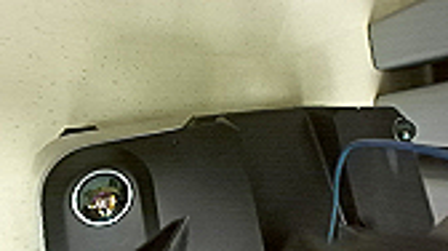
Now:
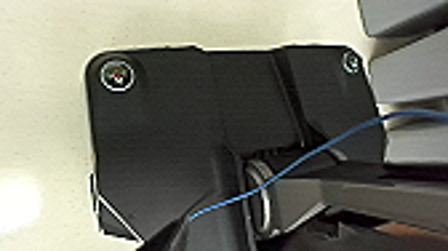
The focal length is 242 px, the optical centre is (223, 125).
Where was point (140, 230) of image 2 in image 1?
out of view
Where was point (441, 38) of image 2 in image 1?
out of view
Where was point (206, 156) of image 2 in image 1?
out of view
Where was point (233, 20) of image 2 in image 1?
[240, 46]
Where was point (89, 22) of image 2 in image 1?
[46, 46]
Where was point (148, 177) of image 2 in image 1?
out of view
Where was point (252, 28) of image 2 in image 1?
[261, 56]
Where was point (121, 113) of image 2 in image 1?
out of view
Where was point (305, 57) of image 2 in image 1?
[355, 127]
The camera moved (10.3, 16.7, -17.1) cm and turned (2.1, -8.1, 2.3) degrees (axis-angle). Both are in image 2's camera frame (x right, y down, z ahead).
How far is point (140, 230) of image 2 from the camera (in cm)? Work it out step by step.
In image 1: out of view, so can't triangulate
Depth by eye ≈ 38.3 cm
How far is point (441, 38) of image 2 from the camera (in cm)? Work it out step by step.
In image 1: out of view, so can't triangulate
Depth by eye ≈ 80.0 cm
